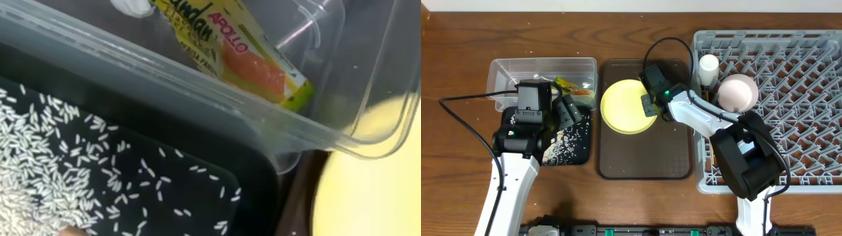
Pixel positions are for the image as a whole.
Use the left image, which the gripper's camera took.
### Who's farther from the camera here, the green-yellow-orange wrapper at pixel (223, 36) or pixel (59, 65)?
green-yellow-orange wrapper at pixel (223, 36)

### Which is the more distant of pixel (362, 143) and pixel (66, 84)?
pixel (66, 84)

### Report the depth value at pixel (76, 87). (Unit: cm) Digits only.
24.4

### Length of the straight line joining pixel (76, 87) and the green-yellow-orange wrapper at pixel (223, 36) in cm? Digits only.
9.4

### What's the depth to pixel (121, 127) in cm? Digits only.
26.2

### For this image, determine the depth of pixel (170, 197). (Unit: cm) Digits only.
26.2

